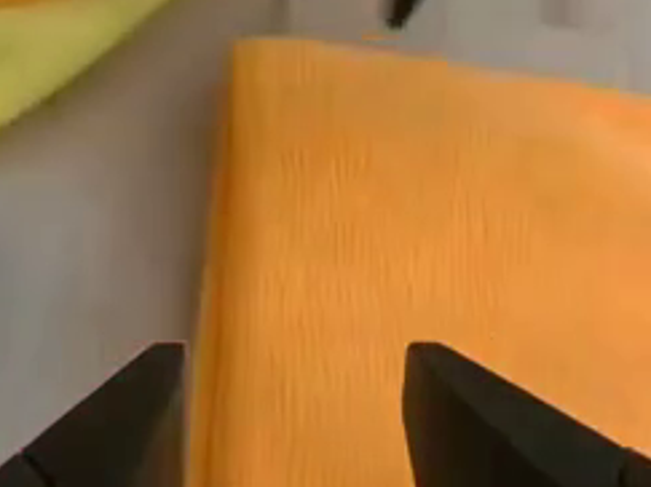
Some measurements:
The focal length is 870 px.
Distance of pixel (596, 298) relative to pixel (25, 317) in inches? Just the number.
4.8

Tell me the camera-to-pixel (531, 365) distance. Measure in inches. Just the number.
7.4

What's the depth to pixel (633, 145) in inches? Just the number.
8.8

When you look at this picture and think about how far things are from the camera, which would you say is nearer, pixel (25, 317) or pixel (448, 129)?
pixel (25, 317)

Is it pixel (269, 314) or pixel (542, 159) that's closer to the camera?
pixel (269, 314)

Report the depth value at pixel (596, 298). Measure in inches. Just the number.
7.9

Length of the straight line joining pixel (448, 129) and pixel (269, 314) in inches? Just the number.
2.7

